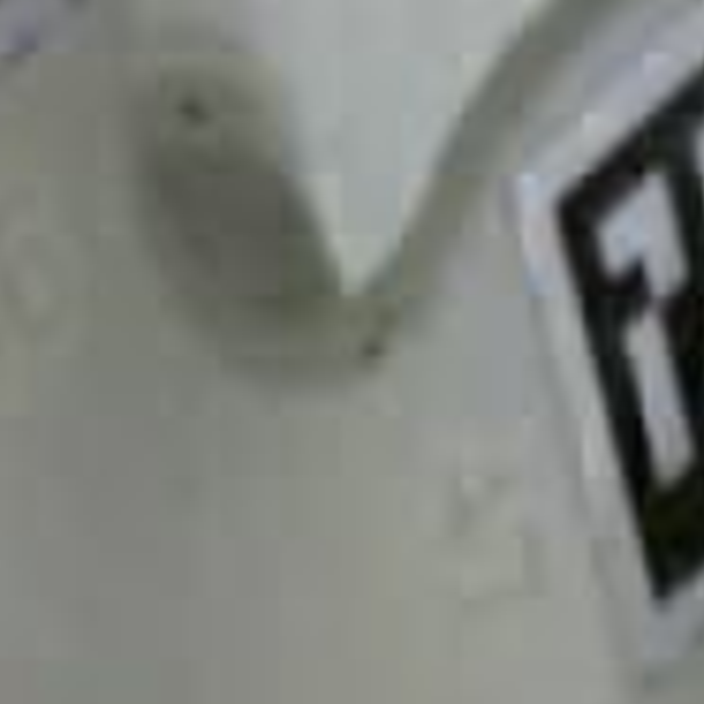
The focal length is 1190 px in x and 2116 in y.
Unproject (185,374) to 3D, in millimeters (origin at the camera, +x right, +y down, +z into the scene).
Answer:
(-12, 1, 86)

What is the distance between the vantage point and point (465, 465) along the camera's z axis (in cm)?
8.9

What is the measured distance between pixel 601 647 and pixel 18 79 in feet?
0.16

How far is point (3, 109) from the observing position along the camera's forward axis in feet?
0.27

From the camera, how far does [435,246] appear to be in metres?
0.09

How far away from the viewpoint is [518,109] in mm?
87

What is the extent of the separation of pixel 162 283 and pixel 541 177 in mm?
27

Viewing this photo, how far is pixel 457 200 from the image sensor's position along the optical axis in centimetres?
8.9

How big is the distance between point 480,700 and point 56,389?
3.4 cm

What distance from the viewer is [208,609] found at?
89mm

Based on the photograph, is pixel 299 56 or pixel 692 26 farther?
pixel 299 56

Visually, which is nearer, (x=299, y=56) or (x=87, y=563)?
(x=87, y=563)

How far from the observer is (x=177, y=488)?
0.09 meters

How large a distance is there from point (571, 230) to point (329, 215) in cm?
10.7

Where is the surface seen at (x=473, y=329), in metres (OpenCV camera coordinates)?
(0.009, -0.001, 0.088)

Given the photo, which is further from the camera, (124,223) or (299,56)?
(299,56)

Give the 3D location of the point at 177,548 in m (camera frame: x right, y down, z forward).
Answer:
(-0.013, 0.008, 0.088)

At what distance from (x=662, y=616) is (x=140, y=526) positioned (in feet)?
0.13

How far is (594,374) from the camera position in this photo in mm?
88

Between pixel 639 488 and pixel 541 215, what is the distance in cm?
1.4

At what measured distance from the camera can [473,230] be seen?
0.09 meters
